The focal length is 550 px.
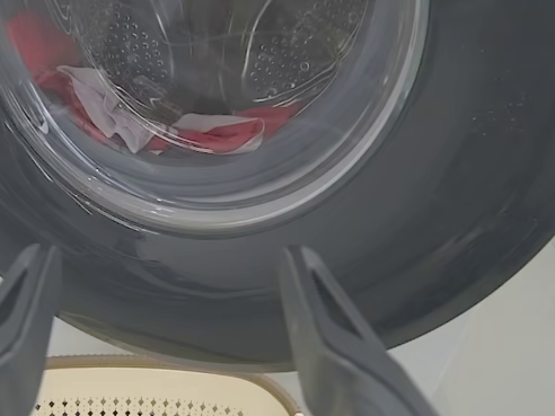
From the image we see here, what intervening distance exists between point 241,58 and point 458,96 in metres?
0.136

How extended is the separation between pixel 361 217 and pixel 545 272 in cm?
73.8

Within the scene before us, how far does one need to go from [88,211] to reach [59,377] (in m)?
0.182

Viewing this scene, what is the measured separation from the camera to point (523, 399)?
0.744 m

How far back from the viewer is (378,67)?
1.155ft

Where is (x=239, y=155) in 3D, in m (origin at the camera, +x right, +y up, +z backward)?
(-0.027, 0.038, -0.387)

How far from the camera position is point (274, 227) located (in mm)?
364

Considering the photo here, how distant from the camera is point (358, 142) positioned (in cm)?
36.0

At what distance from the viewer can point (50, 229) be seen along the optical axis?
1.101 feet

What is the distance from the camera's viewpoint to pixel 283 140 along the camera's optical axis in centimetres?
38.2

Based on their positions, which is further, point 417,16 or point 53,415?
point 53,415

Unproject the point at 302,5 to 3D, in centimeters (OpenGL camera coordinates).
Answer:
(1.5, 12.8, -35.0)

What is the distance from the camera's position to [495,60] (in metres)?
0.310

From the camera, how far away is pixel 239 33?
1.179ft

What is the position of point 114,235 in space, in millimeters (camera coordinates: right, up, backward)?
(-107, -18, -349)

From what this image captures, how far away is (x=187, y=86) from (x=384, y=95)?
12.9cm

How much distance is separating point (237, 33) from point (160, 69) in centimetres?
5.7

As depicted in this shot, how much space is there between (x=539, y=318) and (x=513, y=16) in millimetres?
698

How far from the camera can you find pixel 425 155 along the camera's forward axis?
34.0 cm
